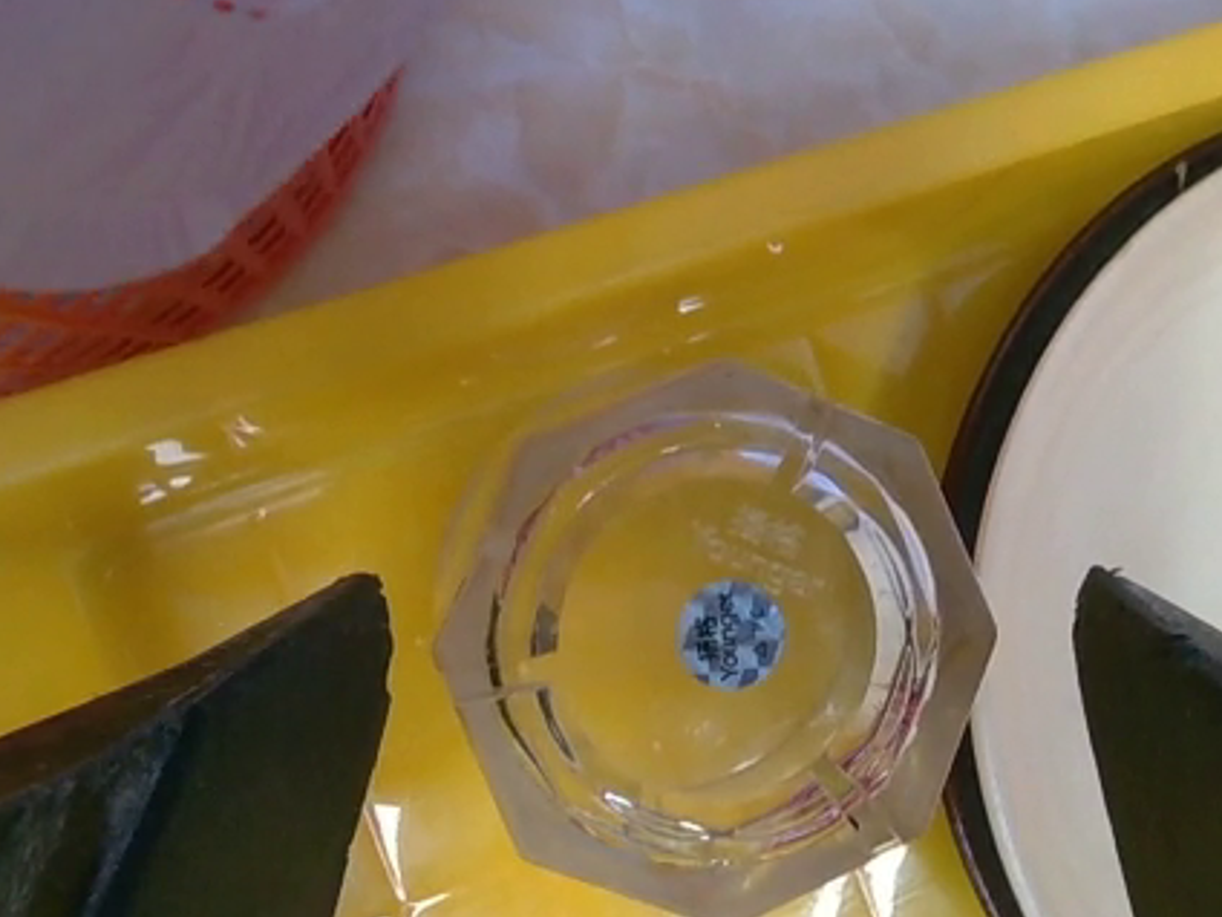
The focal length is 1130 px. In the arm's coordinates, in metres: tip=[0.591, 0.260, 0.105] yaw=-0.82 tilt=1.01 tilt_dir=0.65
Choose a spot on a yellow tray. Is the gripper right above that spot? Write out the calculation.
Yellow tray: pixel (47, 546)
Spot straight below the gripper: (738, 601)
Offset right in the image ~ -0.104 m
Offset up in the image ~ 0.008 m
Image right, in the arm's axes = (cos(yaw), sin(yaw)) = (cos(-0.82), sin(-0.82)) = (0.682, -0.731)
Image up, in the arm's axes = (-sin(yaw), cos(yaw)) = (0.731, 0.682)
Move = offset right * image right + offset up * image up = -0.104 * (0.682, -0.731) + 0.008 * (0.731, 0.682) = (-0.065, 0.081) m
New position = tip + move = (0.591, 0.260) + (-0.065, 0.081) = (0.526, 0.341) m
Length of the move = sqrt((-0.065)**2 + 0.081**2) = 0.104 m
Lined up (within 0.02 m)? 0.104 >= 0.02, so no
